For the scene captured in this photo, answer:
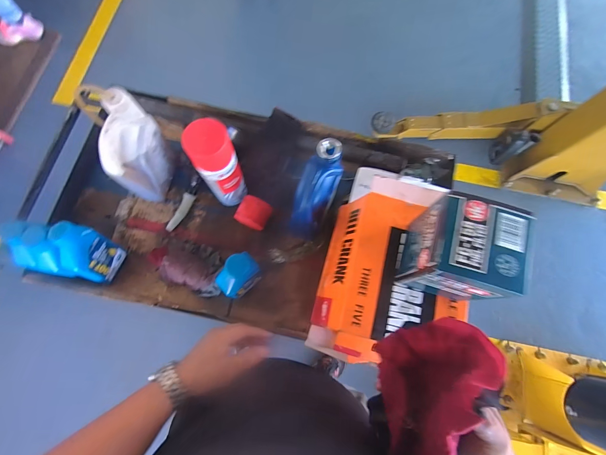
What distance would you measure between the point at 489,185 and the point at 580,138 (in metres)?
0.387

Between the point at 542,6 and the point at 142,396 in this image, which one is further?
the point at 542,6

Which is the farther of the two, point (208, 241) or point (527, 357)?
point (527, 357)

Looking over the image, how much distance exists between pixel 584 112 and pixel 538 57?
32.94 inches

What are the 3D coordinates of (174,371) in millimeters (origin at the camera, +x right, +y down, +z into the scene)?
(-172, 193, 402)

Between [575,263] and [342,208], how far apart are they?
149.7 centimetres

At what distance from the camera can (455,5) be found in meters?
1.812

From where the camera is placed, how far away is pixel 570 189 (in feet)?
4.837

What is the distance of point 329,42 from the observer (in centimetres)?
202.5

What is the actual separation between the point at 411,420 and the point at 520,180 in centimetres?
166.7

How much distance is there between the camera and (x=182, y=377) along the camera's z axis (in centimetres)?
39.7

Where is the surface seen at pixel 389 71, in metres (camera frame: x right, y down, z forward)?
(0.582, -1.045, 1.996)

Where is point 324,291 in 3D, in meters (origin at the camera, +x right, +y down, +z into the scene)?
(0.039, 0.114, 0.537)

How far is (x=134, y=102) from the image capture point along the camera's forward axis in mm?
509

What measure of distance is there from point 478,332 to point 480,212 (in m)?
0.134

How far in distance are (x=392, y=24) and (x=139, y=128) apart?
2012 millimetres

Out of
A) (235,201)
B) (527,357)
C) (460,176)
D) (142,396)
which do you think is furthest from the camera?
(460,176)

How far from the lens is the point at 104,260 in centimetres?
56.5

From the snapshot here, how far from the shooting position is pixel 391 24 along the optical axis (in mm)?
1937

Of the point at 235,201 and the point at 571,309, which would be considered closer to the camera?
the point at 235,201

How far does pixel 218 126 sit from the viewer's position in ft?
1.413

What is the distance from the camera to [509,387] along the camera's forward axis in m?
1.303

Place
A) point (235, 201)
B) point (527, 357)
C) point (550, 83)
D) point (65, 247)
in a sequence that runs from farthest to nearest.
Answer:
point (550, 83) > point (527, 357) > point (235, 201) > point (65, 247)
